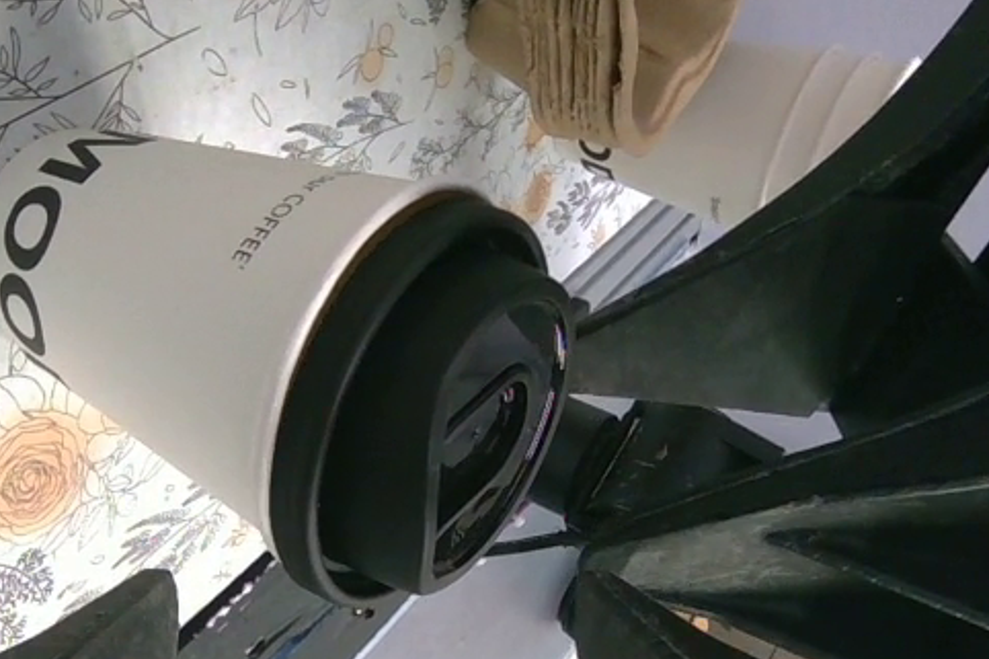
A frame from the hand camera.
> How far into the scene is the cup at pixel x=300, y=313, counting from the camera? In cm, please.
Around 15 cm.
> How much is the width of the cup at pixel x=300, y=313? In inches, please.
Around 3 in.
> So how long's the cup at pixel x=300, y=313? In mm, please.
Around 135 mm.
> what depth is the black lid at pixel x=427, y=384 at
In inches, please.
Around 6 in.
